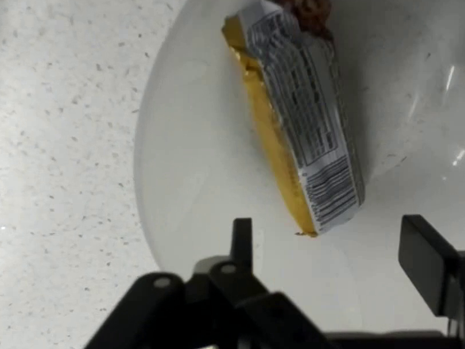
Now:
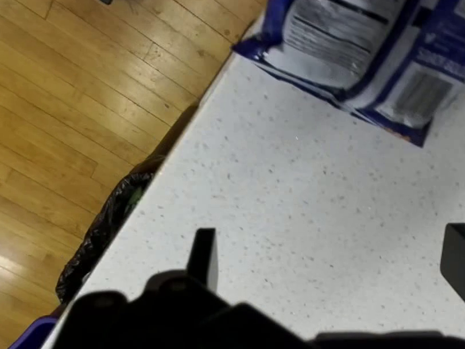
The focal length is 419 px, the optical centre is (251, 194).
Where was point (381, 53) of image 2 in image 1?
out of view
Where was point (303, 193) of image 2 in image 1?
out of view
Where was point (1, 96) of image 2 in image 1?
out of view
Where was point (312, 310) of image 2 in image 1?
[9, 320]
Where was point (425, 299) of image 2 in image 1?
[130, 266]
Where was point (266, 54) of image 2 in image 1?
out of view
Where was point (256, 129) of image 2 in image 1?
out of view
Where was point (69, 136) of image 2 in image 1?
out of view
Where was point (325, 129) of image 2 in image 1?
out of view
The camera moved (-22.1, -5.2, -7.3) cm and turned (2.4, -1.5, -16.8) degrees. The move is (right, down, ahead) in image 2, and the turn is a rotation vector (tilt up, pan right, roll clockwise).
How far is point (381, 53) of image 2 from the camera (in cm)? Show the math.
Match in image 1: out of view, so can't triangulate
Depth by eye ≈ 21.2 cm
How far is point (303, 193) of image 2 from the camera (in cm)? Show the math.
Match in image 1: out of view, so can't triangulate
Depth by eye ≈ 29.4 cm
